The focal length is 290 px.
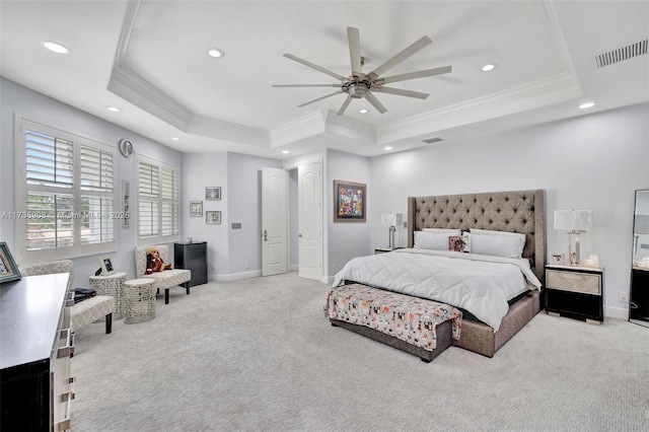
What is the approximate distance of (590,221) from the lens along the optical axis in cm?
356

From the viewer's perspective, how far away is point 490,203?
15.3 ft

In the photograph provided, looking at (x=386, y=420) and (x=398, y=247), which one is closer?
(x=386, y=420)

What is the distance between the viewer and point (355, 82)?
109 inches

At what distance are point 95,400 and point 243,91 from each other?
3412mm

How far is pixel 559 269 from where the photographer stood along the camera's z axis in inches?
146

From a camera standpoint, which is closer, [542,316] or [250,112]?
[542,316]

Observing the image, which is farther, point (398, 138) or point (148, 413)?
point (398, 138)

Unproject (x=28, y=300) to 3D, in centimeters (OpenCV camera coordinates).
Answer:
(-143, 41, 142)

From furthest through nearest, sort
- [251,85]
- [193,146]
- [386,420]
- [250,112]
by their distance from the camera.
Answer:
1. [193,146]
2. [250,112]
3. [251,85]
4. [386,420]

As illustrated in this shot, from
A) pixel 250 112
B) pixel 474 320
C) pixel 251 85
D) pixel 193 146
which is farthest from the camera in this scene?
pixel 193 146

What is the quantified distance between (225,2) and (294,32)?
609 millimetres

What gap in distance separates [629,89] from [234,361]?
16.0 feet

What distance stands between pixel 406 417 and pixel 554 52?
3.51 m

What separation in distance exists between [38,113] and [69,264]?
1676 mm

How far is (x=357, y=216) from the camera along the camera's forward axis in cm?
618

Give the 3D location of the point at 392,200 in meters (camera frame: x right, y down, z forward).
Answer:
(1.40, -0.32, 6.04)

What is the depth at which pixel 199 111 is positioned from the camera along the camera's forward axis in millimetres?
4492

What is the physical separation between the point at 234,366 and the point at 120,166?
11.8ft

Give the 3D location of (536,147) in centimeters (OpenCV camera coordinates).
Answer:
(309, -99, 427)

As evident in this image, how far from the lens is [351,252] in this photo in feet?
19.9

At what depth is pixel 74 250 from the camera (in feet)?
11.8

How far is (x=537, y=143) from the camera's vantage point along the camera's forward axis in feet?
14.0
